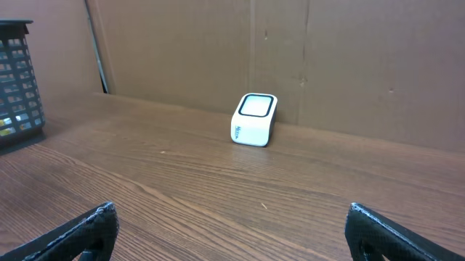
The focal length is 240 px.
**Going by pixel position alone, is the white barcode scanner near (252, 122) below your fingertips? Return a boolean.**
false

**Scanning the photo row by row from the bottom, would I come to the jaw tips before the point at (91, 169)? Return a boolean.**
true

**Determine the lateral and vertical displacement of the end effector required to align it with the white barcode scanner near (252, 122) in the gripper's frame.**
right: 1.8 in, down: 5.1 in

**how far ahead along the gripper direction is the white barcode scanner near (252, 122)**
16.1 in

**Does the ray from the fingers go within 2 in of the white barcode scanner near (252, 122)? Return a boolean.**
false

